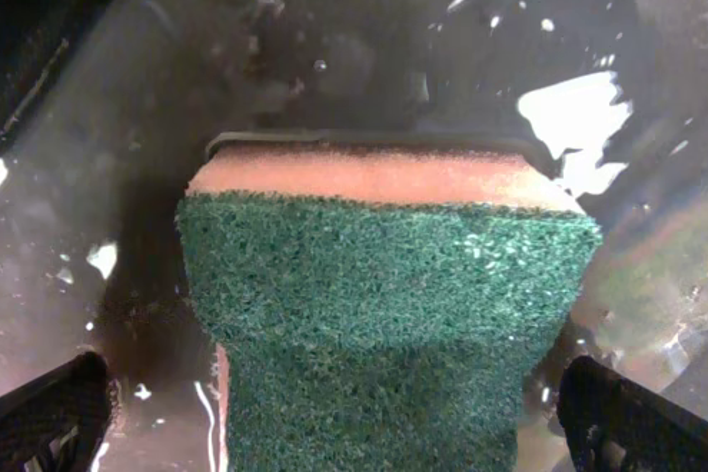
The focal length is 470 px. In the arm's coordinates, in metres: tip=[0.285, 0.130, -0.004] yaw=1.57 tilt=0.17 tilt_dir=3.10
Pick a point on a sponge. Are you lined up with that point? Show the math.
Sponge: pixel (384, 306)
Where the gripper would land: (331, 379)
Error right in the image: about 0.008 m
Error up in the image: about 0.027 m
Image right, in the arm's axes = (cos(yaw), sin(yaw)) = (cos(1.57), sin(1.57)) = (0.001, 1.000)
Image up, in the arm's axes = (-sin(yaw), cos(yaw)) = (-1.000, 0.001)
Move = error right * image right + error up * image up = 0.008 * (0.001, 1.000) + 0.027 * (-1.000, 0.001) = (-0.027, 0.008) m
New position = tip + move = (0.285, 0.130) + (-0.027, 0.008) = (0.258, 0.138) m
Length of the move = sqrt((-0.027)^2 + 0.008^2) = 0.028 m
Lined up (within 0.02 m)? 0.028 >= 0.02, so no
